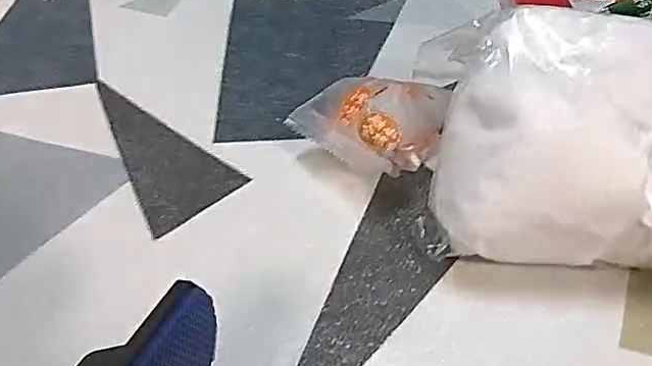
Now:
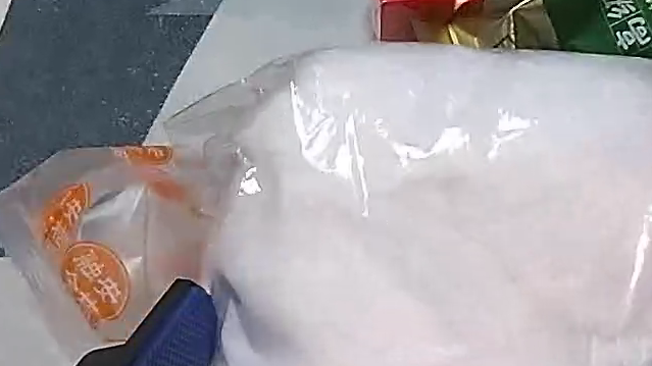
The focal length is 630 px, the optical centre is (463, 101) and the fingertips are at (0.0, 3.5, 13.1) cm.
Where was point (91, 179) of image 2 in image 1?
[367, 82]
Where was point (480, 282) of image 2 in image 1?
[593, 98]
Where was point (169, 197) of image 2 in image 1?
[413, 94]
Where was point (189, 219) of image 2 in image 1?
[426, 104]
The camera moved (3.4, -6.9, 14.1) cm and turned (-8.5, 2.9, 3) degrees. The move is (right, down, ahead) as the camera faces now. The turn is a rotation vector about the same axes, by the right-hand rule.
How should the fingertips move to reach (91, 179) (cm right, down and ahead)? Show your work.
Match in image 1: (367, 82)
Lens distortion: too large to triangulate
Depth by eye ~ 13.7 cm
Right of the camera ~ -9.3 cm
Down from the camera ~ 2.0 cm
From the fingertips = (right, down, depth) - fingertips = (-9.3, 2.0, 13.7) - (0.0, 3.5, 13.1) = (-9.3, -1.5, 0.6) cm
Between the fingers? no
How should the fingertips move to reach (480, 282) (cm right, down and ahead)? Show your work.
Match in image 1: (593, 98)
Lens distortion: small
Without the rotation = (593, 98) rotated by (8.5, -2.9, -3) degrees = (559, -2)
Disparity in y = -2 - 282 = -284 px
Pixels from centre = -2 - 101 = -103 px
Depth = (focal length * move down - pixels from centre * move ahead) / disparity = (630 * (-6.9) - (-103) * 14.1) / (-284) = (-4347 - (-1452.3)) / (-284) = -2894.7 / (-284) = 10.2 cm
Right of the camera = (x - centre x) * depth / focal length = (480 - 463) * 10.2 / 630 = 0.3 cm
Down from the camera = (y - centre y) * depth / focal length = (282 - 101) * 10.2 / 630 = 2.9 cm
From the fingertips = (right, down, depth) - fingertips = (0.3, 2.9, 10.2) - (0.0, 3.5, 13.1) = (0.3, -0.6, -2.9) cm
Between the fingers? maybe
